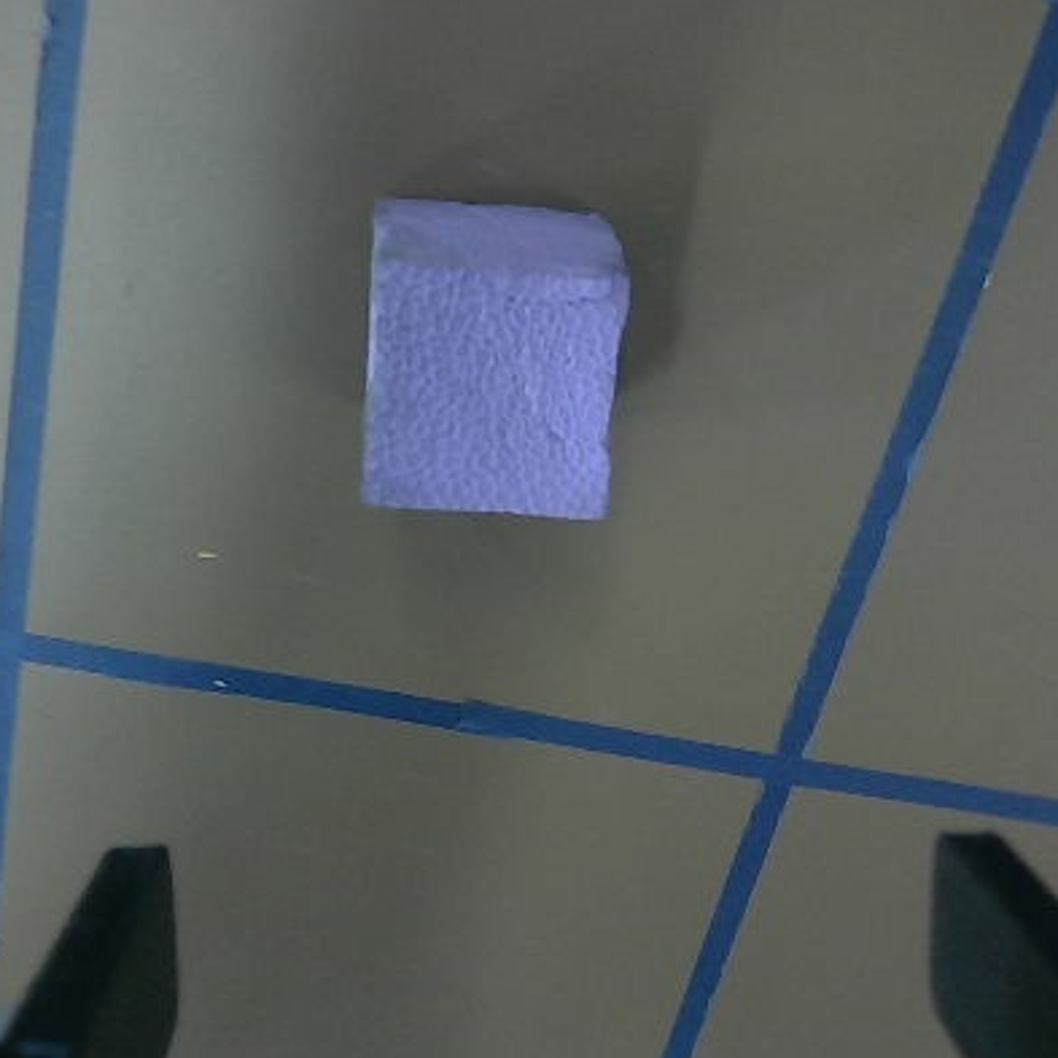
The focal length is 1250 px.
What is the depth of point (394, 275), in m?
0.264
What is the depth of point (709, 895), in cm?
40.8
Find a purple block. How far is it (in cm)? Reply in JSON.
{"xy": [496, 321], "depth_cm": 26.9}
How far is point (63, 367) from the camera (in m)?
0.338
